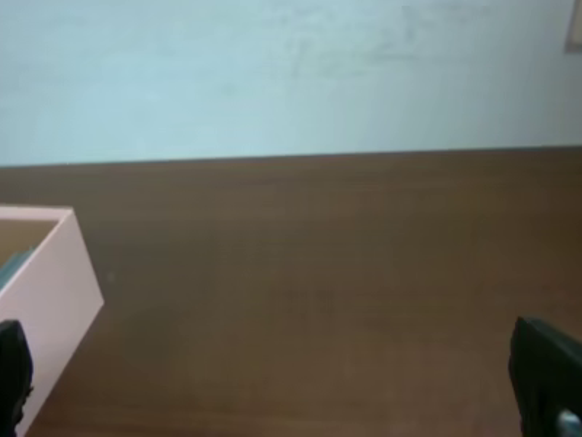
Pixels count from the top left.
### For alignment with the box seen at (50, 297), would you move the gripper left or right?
Left.

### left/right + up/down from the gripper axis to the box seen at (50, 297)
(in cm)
Left 15.5 cm and down 15.7 cm.

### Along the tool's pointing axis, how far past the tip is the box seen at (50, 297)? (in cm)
20.5 cm.

